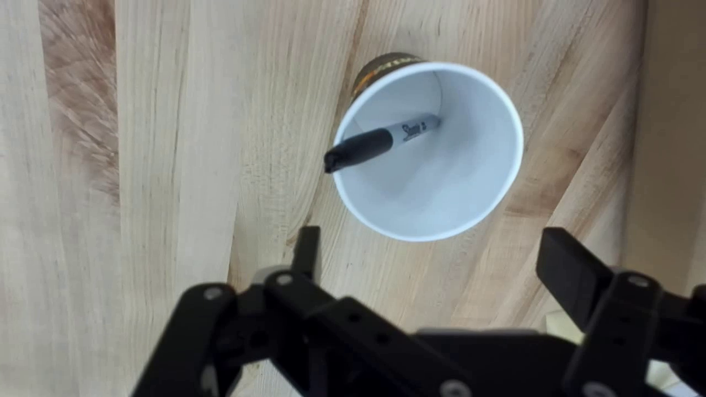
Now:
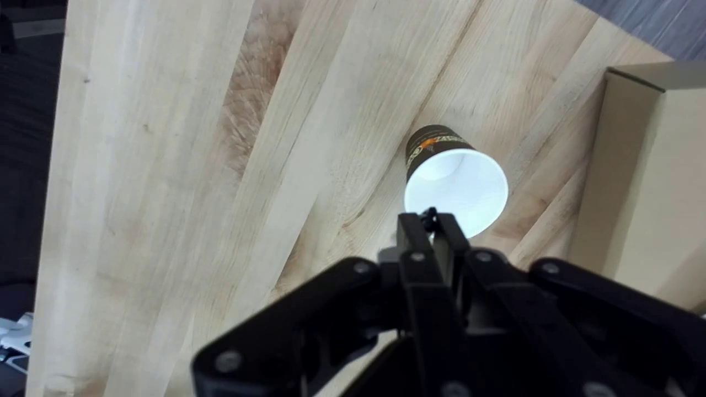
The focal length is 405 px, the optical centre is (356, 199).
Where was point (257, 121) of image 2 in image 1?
[110, 112]
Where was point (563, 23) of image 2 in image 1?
out of view
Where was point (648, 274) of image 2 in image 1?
out of view
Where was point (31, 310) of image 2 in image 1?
hidden
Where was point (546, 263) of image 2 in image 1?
on the gripper
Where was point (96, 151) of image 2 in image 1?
out of view
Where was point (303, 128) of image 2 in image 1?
[181, 108]
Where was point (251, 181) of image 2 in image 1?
[135, 203]
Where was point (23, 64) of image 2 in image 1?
out of view
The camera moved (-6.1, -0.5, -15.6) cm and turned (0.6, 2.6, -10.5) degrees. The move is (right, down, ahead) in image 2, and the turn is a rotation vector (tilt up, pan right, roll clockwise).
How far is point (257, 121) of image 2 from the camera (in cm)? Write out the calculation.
In image 1: (110, 112)
Lens distortion: small
Without the rotation = (110, 112) rotated by (-0.6, -2.6, 10.5) degrees = (105, 68)
Shift in x = 105 − 257 = -152 px
Pixels from centre = 105 − 356 = -251 px
Depth = (focal length × move right − pixels from centre × move ahead) ÷ shift = (405 × (-6.1) − (-251) × (-15.6)) ÷ (-152) = (-2470.5 − 3915.6) ÷ (-152) = -6386.1 ÷ (-152) = 42.0 cm
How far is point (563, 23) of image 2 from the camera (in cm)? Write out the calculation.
In image 1: out of view, so can't triangulate
Depth by eye ≈ 38.5 cm
